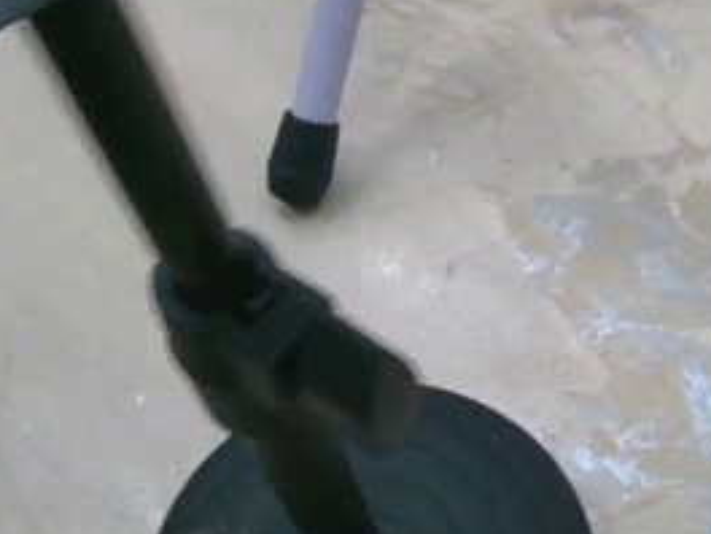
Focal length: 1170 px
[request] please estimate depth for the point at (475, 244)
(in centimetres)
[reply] 35.3 centimetres
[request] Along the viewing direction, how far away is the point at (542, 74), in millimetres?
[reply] 386 millimetres
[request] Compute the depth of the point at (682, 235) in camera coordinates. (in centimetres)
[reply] 34.1 centimetres
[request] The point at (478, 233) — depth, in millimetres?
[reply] 355 millimetres
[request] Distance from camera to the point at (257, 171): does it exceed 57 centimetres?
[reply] Nope
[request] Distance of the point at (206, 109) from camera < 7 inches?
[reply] Nope
